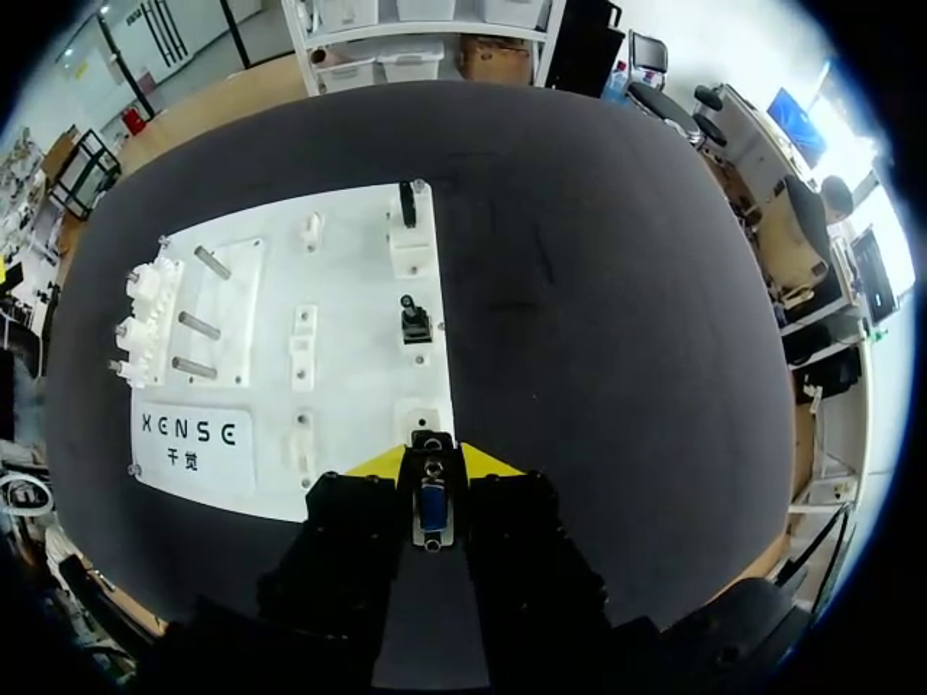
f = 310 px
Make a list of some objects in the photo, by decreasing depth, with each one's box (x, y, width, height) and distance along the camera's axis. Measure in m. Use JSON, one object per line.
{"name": "white plastic bracket", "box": [300, 211, 24, 42], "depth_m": 0.202}
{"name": "white plastic bracket", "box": [388, 185, 49, 94], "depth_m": 0.192}
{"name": "white plastic bracket", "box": [290, 304, 27, 87], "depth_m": 0.191}
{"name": "white board", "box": [130, 185, 323, 336], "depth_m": 0.186}
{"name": "black plastic part", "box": [398, 181, 19, 48], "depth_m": 0.179}
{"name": "black plastic part", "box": [400, 295, 33, 50], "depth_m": 0.167}
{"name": "metal rod", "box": [178, 311, 44, 29], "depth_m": 0.144}
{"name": "metal rod", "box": [171, 356, 46, 23], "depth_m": 0.140}

